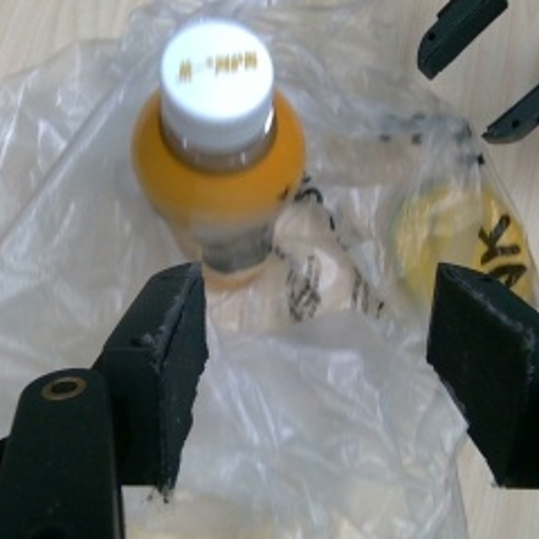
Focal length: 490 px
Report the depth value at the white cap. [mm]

124 millimetres

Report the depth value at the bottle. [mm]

134 millimetres

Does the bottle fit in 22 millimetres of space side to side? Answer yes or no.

No

